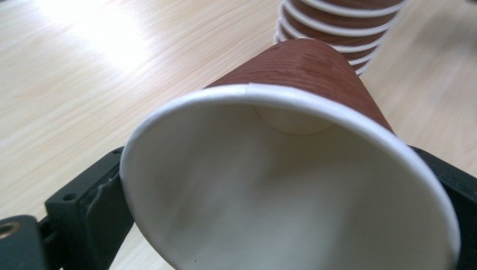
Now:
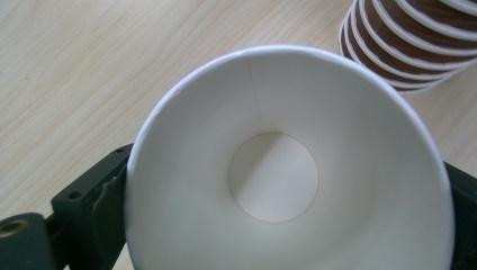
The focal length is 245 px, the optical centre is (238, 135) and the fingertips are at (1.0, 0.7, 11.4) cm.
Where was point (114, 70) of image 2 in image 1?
[88, 87]
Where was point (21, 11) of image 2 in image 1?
[22, 46]
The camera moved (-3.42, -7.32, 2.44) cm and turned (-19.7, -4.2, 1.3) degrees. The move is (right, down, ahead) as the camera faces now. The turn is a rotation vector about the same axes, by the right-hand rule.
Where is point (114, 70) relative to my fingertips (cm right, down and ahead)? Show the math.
In image 1: (88, 87)
Lens distortion: small
Corrected for the turn = (88, 87) rotated by (19.7, 4.2, -1.3) degrees = (92, -3)
Shift in y = -3 - 70 = -73 px
Pixels from centre = -3 - 135 = -138 px
Depth = (focal length * move down - pixels from centre * move ahead) / shift = (245 * (-7.32) - (-138) * 2.44) / (-73) = (-1793.4 - (-336.72)) / (-73) = -1456.68 / (-73) = 20.0 cm
Right of the camera = (x - centre x) * depth / focal length = (114 - 238) * 20.0 / 245 = -10.1 cm
Down from the camera = (y - centre y) * depth / focal length = (70 - 135) * 20.0 / 245 = -5.3 cm
Offset = (right, down, depth) - fingertips = (-10.1, -5.3, 20.0) - (1.0, 0.7, 11.4) = (-11.1, -6.0, 8.6) cm
Is that point where the fingertips would close? no
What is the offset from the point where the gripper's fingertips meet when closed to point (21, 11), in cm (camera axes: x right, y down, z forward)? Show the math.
In image 1: (22, 46)
Lens distortion: small
Corrected for the turn = (22, 46) rotated by (19.7, 4.2, -1.3) degrees = (10, -51)
Shift in y = -51 - 11 = -62 px
Pixels from centre = -51 - 135 = -186 px
Depth = (focal length * move down - pixels from centre * move ahead) / shift = (245 * (-7.32) - (-186) * 2.44) / (-62) = (-1793.4 - (-453.84)) / (-62) = -1339.56 / (-62) = 21.6 cm
Right of the camera ~ -19.3 cm
Down from the camera ~ -11.0 cm
Offset = (right, down, depth) - fingertips = (-19.3, -11.0, 21.6) - (1.0, 0.7, 11.4) = (-20.3, -11.7, 10.2) cm
Is that point where the fingertips would close? no
